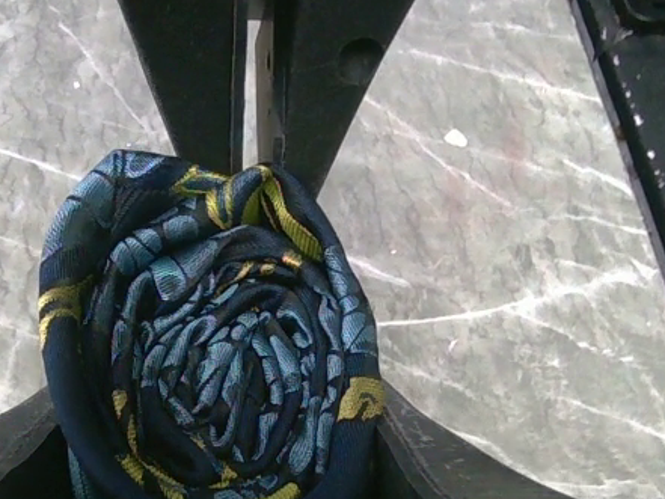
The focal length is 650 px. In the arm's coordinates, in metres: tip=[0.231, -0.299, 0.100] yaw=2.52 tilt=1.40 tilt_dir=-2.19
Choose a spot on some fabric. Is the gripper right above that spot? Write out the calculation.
Fabric: at (211, 336)
Spot straight below the gripper: (234, 372)
Gap right in the image ≈ -0.001 m
Gap up in the image ≈ -0.006 m, after correcting for the viewing angle (in raw pixels, the point is above the landing spot)
Image right, in the arm's axes = (cos(yaw), sin(yaw)) = (cos(2.52), sin(2.52)) = (-0.813, 0.582)
Image up, in the arm's axes = (-sin(yaw), cos(yaw)) = (-0.582, -0.813)
Move = gap right × image right + gap up × image up = -0.001 × (-0.813, 0.582) + (-0.006) × (-0.582, -0.813) = (0.004, 0.004) m
New position = tip + move = (0.231, -0.299) + (0.004, 0.004) = (0.235, -0.295) m
Distance to move = √(0.004² + 0.004²) = 0.006 m
Lined up (within 0.02 m)? 0.006 < 0.02, so yes
